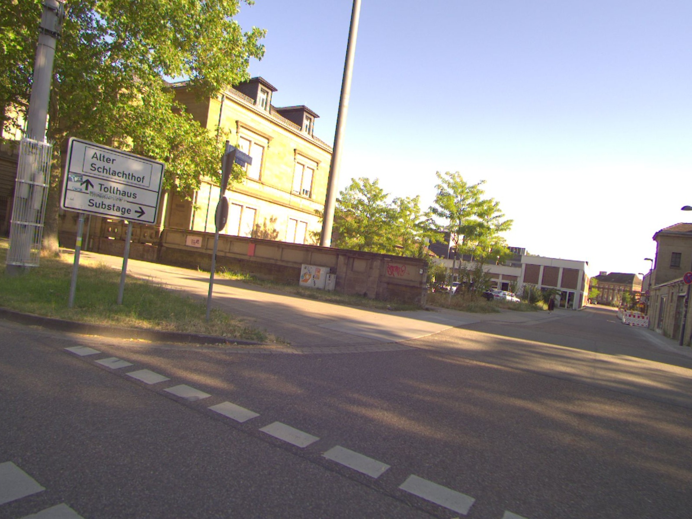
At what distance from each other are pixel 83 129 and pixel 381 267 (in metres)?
11.6

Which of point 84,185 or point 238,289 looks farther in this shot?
point 238,289

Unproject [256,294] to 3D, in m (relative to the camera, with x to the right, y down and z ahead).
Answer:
(-2.72, 1.02, 13.11)

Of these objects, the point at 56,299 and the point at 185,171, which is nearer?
the point at 56,299

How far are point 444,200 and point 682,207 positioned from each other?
37.1ft

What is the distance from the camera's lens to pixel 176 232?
2144 centimetres

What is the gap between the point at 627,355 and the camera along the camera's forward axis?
956 centimetres

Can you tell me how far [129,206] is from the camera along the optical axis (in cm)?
825

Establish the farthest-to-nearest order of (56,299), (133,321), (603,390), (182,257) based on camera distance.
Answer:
(182,257) > (56,299) > (133,321) > (603,390)

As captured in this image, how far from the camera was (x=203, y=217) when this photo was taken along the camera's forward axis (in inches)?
937

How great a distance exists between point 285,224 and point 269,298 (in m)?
17.5

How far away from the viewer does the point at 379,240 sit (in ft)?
86.4

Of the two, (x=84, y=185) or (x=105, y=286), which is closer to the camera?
(x=84, y=185)

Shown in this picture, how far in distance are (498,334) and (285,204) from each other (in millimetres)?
20953

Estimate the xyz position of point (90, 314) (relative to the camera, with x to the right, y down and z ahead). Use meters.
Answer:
(-4.33, 0.91, 7.40)

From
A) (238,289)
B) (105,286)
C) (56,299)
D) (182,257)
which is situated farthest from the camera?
(182,257)

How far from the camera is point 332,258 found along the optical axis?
653 inches

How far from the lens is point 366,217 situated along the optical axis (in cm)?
2467

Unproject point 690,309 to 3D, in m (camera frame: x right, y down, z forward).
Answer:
(17.33, 2.38, 20.75)

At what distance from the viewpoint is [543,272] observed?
60.9 m

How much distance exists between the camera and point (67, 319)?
7.01 m

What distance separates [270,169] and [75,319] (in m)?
21.9

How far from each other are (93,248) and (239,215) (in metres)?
8.17
